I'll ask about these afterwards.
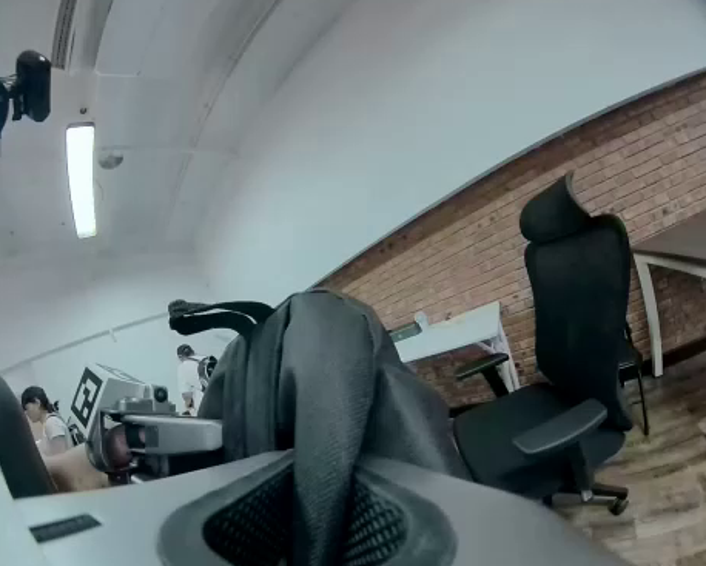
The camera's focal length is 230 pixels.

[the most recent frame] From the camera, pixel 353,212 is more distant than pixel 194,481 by 5.3 ft.
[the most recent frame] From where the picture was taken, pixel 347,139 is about 5.1 ft away.
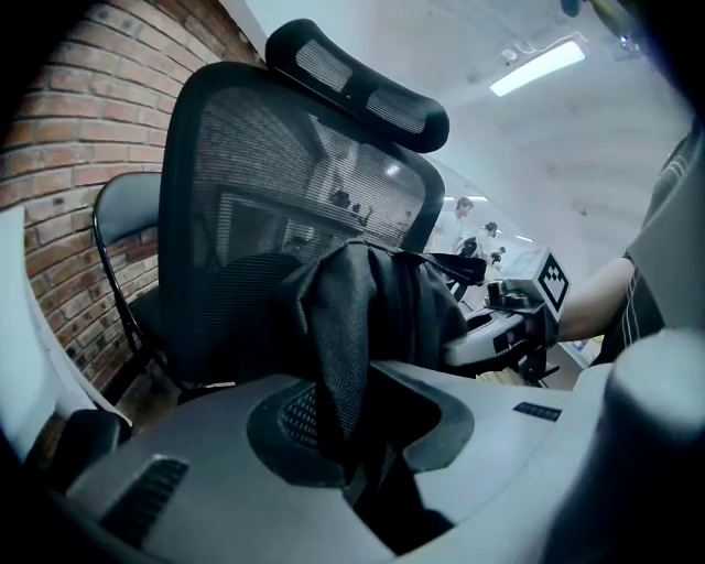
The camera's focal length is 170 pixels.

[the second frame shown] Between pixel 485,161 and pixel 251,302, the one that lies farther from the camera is pixel 485,161.
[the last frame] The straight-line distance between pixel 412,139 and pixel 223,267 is 1.3 ft.
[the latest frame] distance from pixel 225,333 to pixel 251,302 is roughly 0.2 ft
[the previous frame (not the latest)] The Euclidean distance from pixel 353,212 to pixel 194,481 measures 5.6 ft.
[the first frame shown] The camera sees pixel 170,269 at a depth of 9.3 ft.
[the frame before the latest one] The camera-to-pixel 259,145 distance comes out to 6.7 ft.
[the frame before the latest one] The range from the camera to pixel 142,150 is 5.4 ft.
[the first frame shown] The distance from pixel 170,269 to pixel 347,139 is 9.8 ft.
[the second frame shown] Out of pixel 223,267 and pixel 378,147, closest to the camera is pixel 223,267.
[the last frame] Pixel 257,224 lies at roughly 0.6 ft from the camera.
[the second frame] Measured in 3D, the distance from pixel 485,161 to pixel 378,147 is 11.6 ft.
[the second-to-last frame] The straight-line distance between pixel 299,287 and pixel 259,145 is 4.7 ft.
